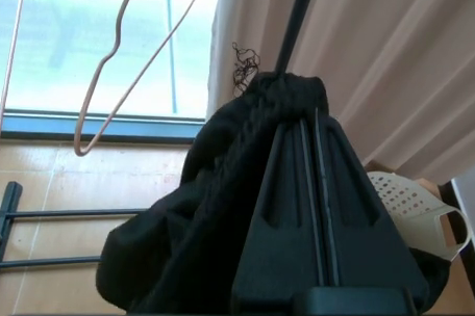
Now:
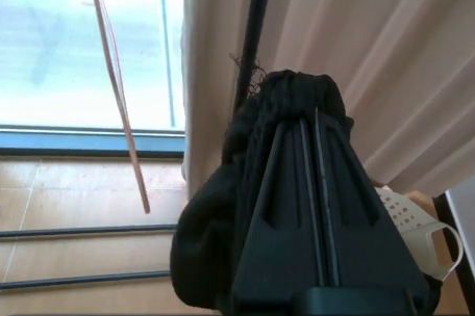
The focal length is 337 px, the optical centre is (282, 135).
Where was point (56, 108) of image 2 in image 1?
[74, 95]
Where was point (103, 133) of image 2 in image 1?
[120, 119]
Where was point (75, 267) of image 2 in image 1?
[96, 247]
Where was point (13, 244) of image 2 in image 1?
[36, 224]
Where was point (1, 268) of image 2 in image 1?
[26, 246]
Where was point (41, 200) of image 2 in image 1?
[61, 182]
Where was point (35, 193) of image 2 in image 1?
[56, 176]
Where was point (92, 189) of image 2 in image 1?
[110, 173]
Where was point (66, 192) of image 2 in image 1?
[85, 176]
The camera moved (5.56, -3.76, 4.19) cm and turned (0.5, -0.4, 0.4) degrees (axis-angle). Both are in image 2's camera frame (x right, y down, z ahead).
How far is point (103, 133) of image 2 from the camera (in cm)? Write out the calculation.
Match in image 1: (120, 119)
Lens distortion: small
With the camera's turn undone = (120, 119) rotated by (-0.5, 0.4, -0.4) degrees = (123, 123)
Disparity in x = 123 - 103 = 20 px
Pixels from centre = 123 - 282 = -159 px
Depth = (focal length * move right - pixels from centre * move ahead) / disparity = (337 * 5.56 - (-159) * 4.19) / 20 = (1873.72 - (-666.21)) / 20 = 2539.93 / 20 = 127.0 cm
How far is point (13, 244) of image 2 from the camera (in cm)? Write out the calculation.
Match in image 1: (36, 224)
Lens distortion: too large to triangulate
Depth: about 102.8 cm
